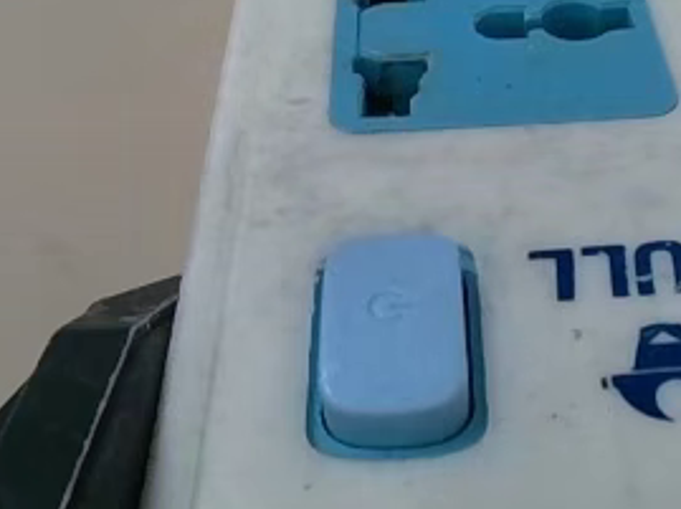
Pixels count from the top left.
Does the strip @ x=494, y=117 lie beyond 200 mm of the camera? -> no
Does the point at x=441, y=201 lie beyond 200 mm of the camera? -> no
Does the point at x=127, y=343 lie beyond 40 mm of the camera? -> yes
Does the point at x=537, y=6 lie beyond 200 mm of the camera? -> no
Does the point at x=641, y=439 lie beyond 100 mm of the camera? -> no
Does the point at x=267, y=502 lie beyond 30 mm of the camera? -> yes
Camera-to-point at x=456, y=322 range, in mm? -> 69 mm
